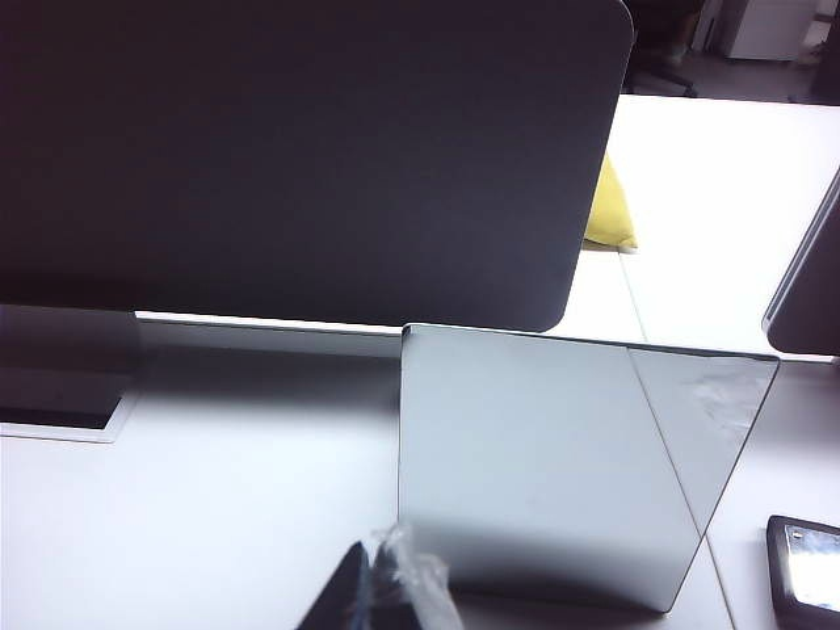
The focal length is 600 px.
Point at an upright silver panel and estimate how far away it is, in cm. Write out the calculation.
Position in the image: (537, 460)
Opposite edges: (400, 456), (727, 485)
Apparent size = √((727 − 400)² + (485 − 456)²) = 328 px
Real size ≈ 19.0 cm
Depth = focal length × real size / apparent size = 600 × 19.0 / 328 = 34.8 cm
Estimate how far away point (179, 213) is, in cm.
54.4
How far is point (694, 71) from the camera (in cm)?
306.7
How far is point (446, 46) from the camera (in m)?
0.423
